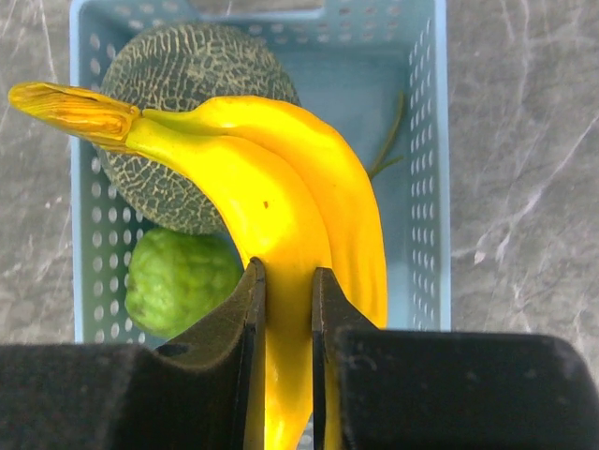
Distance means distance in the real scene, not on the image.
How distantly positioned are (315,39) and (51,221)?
24.7cm

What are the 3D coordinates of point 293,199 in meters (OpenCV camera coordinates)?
(-0.002, -0.009, 0.144)

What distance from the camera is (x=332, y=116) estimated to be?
0.979ft

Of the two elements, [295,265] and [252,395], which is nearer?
[252,395]

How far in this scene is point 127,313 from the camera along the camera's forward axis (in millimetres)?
266

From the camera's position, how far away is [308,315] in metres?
0.140

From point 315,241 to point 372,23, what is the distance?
16.6 centimetres

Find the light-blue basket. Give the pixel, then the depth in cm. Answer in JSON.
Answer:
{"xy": [433, 141], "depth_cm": 22.1}

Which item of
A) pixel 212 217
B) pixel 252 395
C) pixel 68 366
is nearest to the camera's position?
pixel 68 366

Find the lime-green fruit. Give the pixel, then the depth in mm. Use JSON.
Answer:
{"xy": [181, 277], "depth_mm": 243}

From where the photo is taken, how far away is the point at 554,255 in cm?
28.5

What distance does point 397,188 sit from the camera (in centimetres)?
29.1

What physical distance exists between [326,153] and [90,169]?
0.155m

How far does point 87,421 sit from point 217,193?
0.388 ft

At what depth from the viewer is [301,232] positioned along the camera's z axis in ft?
0.468

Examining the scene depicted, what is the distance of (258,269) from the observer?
134mm

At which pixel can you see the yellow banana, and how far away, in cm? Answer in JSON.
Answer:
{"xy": [274, 202], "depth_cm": 14.2}

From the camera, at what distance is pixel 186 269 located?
0.804 feet

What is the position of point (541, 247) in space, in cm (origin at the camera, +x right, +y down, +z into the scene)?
(17.5, 1.6, 28.6)

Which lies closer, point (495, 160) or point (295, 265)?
point (295, 265)

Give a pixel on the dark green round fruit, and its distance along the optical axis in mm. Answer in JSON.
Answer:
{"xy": [190, 75], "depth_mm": 189}
